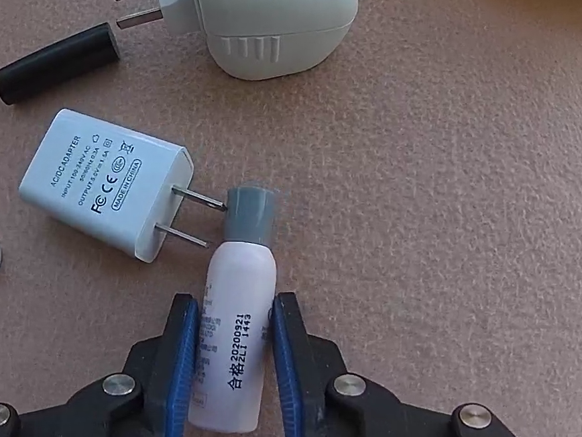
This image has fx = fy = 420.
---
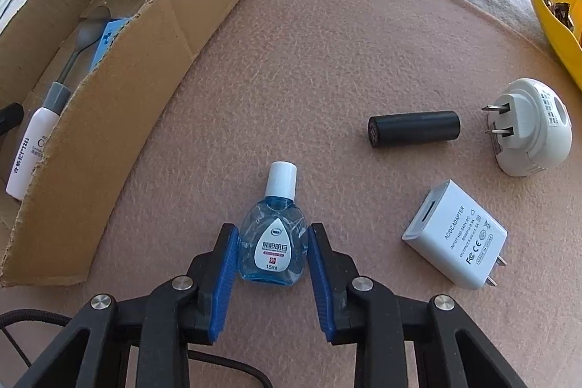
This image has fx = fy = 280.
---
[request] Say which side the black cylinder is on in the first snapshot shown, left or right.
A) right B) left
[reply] B) left
